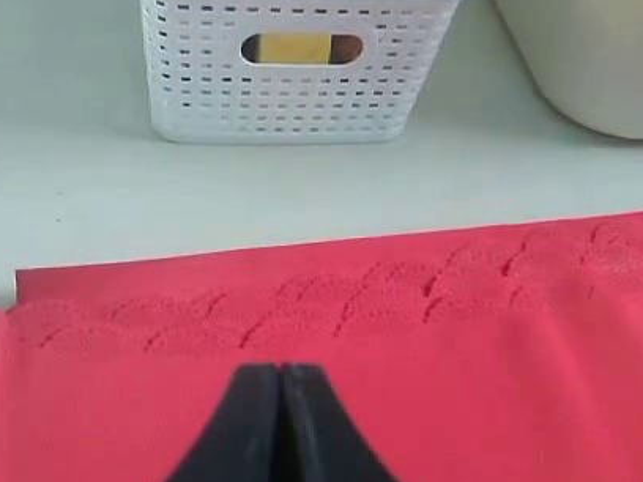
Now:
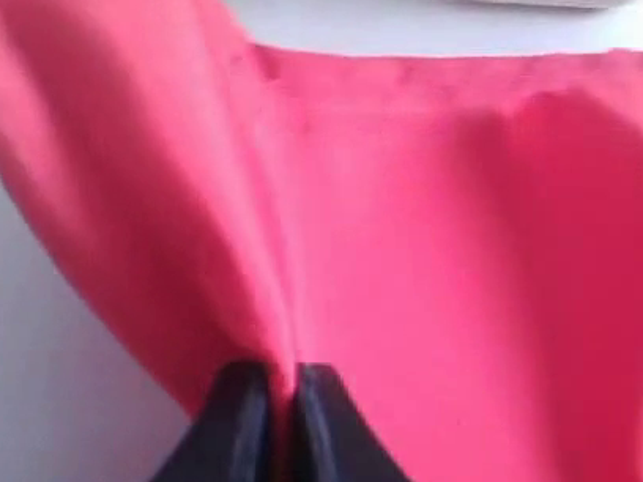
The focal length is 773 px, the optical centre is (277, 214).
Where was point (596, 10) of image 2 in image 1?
out of view
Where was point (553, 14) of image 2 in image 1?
out of view
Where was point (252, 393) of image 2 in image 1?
on the gripper
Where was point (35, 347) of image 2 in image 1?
hidden
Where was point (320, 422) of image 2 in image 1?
on the gripper
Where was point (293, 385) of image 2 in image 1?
on the gripper
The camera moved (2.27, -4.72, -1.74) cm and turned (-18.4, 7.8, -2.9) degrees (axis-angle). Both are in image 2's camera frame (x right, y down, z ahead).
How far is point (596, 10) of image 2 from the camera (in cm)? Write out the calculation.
In image 1: out of view, so can't triangulate
Depth by eye ≈ 43.6 cm
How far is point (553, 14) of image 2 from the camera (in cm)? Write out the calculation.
In image 1: out of view, so can't triangulate
Depth by eye ≈ 42.7 cm
